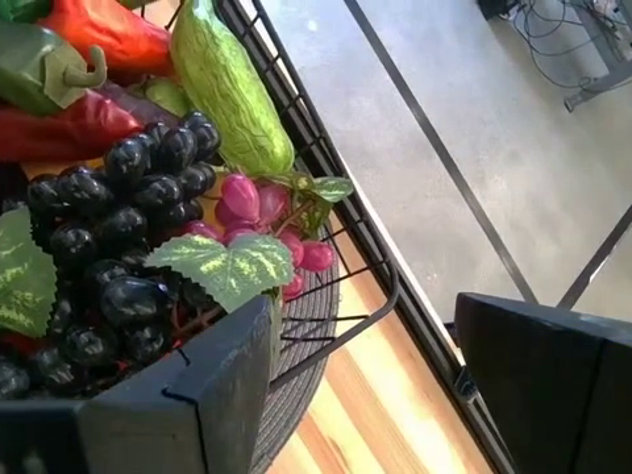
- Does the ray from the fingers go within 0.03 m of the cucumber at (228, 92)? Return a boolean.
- False
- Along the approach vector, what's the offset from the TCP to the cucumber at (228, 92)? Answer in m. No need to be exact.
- 0.16 m
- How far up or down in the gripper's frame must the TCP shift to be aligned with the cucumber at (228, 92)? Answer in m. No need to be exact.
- Up 0.05 m
